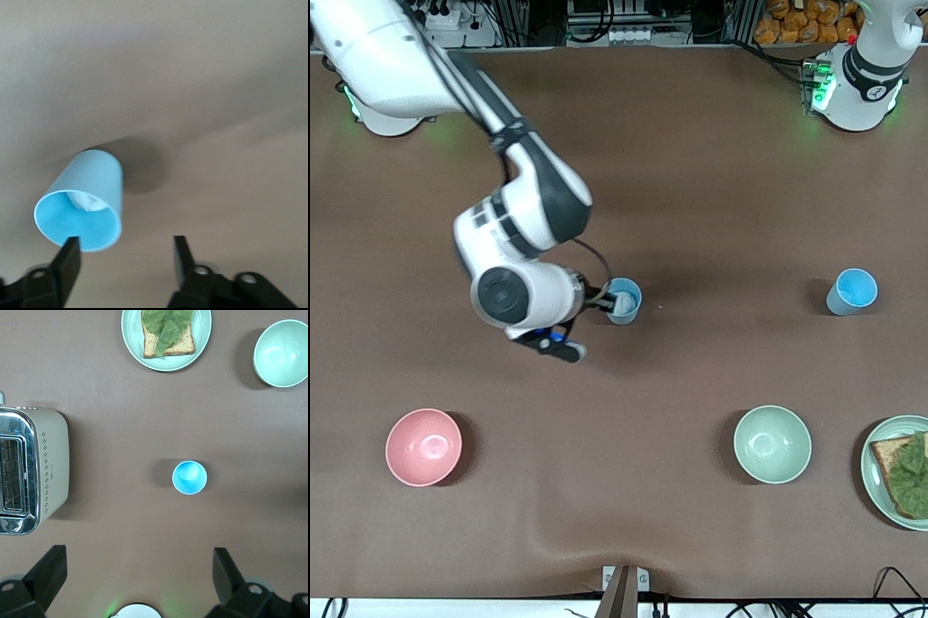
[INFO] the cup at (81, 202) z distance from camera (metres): 0.259
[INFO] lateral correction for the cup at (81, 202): left
